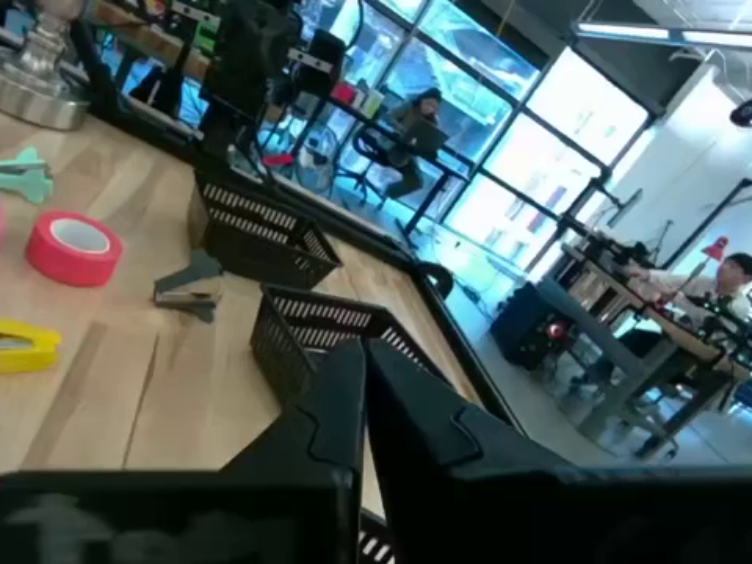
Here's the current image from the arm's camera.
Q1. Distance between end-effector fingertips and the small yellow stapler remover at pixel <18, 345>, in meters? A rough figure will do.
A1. 0.24 meters

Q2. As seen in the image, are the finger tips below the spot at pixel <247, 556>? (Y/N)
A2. N

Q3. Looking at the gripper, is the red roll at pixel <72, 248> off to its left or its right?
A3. left

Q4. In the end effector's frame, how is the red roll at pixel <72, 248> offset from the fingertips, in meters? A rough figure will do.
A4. left 0.19 meters, down 0.05 meters and forward 0.24 meters

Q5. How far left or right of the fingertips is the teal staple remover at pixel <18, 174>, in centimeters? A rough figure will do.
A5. left 26 centimeters

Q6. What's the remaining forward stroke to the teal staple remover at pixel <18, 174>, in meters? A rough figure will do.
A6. 0.32 meters

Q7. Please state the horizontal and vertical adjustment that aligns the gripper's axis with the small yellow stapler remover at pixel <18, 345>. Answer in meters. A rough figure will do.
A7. left 0.17 meters and down 0.07 meters

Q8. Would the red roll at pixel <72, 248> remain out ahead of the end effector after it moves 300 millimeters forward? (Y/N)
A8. N

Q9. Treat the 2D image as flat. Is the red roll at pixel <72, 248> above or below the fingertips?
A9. above

